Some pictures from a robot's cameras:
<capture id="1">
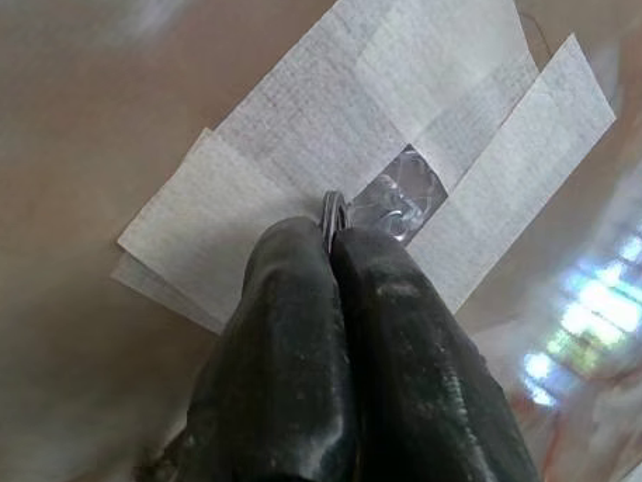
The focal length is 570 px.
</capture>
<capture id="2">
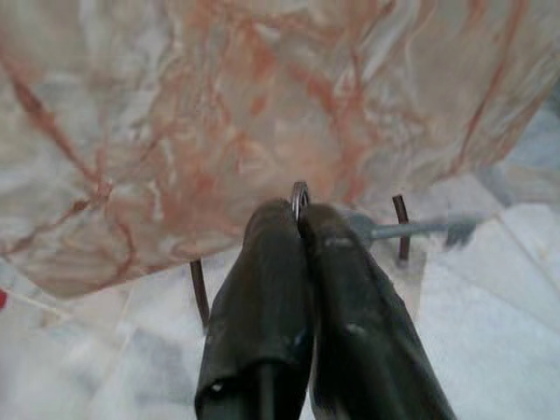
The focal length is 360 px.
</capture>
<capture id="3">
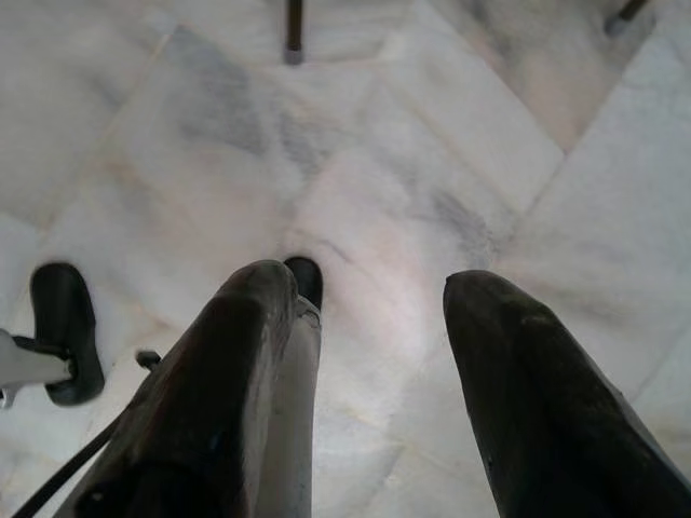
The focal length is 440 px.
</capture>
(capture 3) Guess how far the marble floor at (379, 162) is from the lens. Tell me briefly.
That's 24.4 inches.

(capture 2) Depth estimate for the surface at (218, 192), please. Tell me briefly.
Somewhere near 19.9 inches.

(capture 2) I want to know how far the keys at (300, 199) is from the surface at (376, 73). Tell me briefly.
16.2 inches or so.

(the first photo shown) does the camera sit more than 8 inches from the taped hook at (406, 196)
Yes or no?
No

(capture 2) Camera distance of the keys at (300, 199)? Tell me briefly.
Its depth is about 3.8 inches.

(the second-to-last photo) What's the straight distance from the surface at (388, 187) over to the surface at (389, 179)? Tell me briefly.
About 0.8 inches.

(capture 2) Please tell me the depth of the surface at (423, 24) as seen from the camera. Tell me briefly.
The depth is 16.8 inches.

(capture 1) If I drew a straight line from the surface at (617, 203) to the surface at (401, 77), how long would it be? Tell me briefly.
Estimated: 3.9 inches.

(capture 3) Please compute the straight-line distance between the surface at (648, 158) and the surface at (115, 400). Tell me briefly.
roughly 33.7 inches

